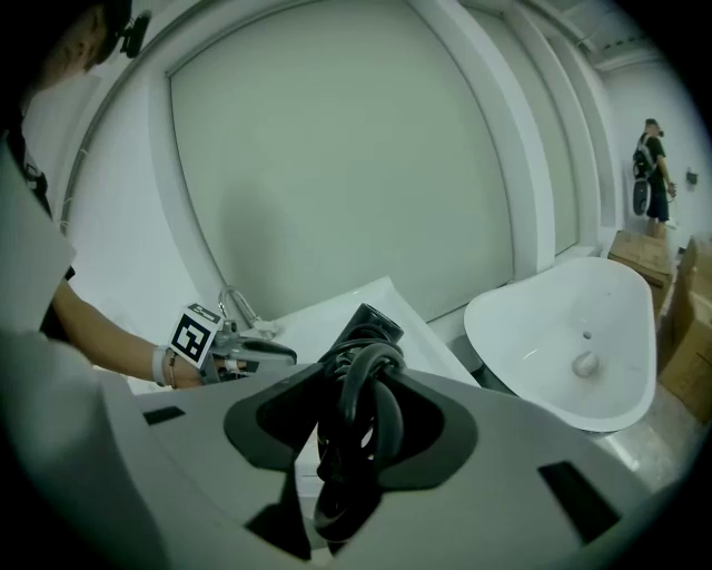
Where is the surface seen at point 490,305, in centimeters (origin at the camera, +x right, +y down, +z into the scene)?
(56.6, 9.4, 59.7)

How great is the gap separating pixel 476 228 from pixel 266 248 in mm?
1034

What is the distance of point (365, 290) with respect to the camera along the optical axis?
637 millimetres

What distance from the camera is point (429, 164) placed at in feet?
2.06

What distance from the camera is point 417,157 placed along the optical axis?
616 millimetres

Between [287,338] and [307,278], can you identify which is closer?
[287,338]

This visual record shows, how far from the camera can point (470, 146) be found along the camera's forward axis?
1.962 feet

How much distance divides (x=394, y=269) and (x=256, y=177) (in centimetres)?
74.4

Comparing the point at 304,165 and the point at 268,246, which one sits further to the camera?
the point at 268,246

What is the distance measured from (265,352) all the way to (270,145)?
0.79m

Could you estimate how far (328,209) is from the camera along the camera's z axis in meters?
0.67

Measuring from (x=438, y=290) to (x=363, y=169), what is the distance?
2.234ft

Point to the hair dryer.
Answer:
[365, 323]

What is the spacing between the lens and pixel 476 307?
57.4 cm

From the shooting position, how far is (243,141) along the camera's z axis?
1.724 feet

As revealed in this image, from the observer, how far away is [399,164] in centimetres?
62.2

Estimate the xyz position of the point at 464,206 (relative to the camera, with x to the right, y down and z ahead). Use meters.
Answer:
(0.533, -0.377, 0.699)
